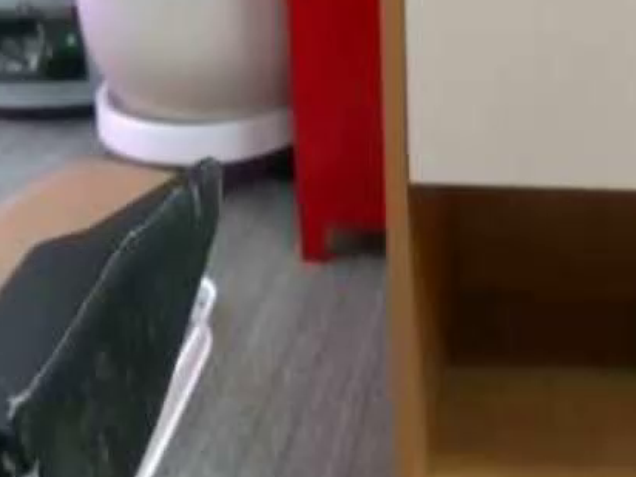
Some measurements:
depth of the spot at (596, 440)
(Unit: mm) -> 566mm
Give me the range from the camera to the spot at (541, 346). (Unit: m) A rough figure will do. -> 0.66m
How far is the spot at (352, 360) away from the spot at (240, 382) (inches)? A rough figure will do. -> 4in
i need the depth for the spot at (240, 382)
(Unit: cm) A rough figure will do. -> 80cm
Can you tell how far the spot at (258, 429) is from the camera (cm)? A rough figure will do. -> 74cm
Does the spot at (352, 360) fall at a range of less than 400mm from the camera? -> No
